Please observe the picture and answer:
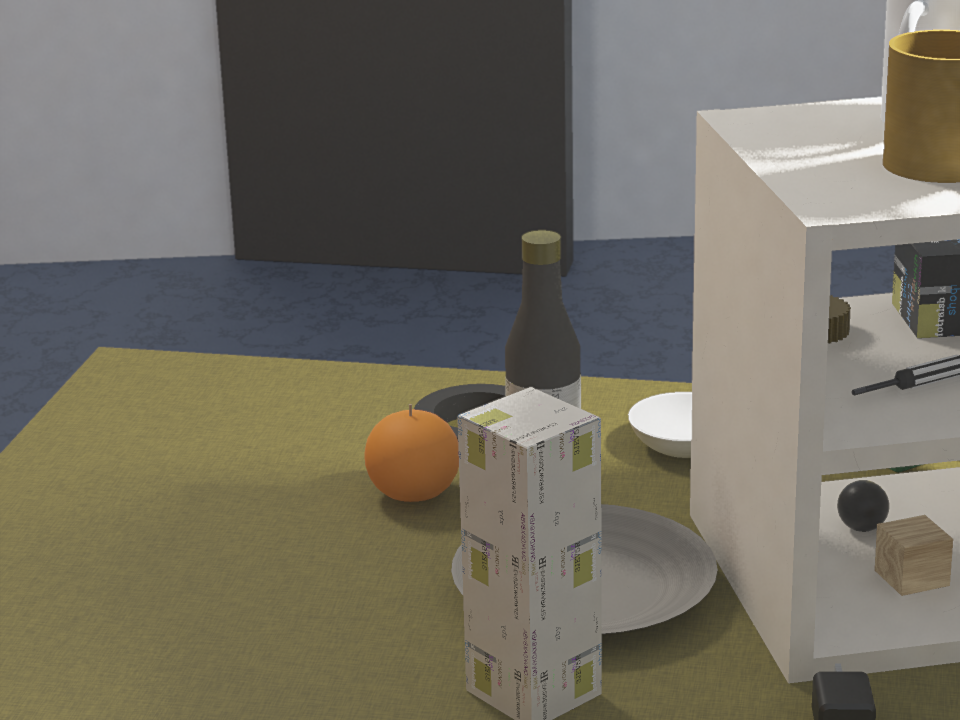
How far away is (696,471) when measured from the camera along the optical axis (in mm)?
1670

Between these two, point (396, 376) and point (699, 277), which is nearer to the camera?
point (699, 277)

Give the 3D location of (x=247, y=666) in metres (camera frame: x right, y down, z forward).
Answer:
(-0.166, 0.219, 1.511)

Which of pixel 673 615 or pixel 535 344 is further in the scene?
pixel 535 344

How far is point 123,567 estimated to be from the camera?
1.648 meters

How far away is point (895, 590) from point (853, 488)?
100mm

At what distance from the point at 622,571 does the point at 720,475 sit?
0.345ft

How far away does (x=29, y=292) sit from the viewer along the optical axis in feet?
15.608

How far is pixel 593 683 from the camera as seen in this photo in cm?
145.6

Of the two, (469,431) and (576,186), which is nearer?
(469,431)

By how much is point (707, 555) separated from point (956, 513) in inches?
8.33

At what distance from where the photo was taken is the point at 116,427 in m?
1.882

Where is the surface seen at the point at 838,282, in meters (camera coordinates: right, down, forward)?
(0.795, -0.172, 4.691)

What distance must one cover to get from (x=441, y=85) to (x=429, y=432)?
300.6 centimetres

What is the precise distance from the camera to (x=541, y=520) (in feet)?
4.498

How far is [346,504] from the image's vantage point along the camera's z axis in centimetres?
173.6

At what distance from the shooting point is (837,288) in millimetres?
4659

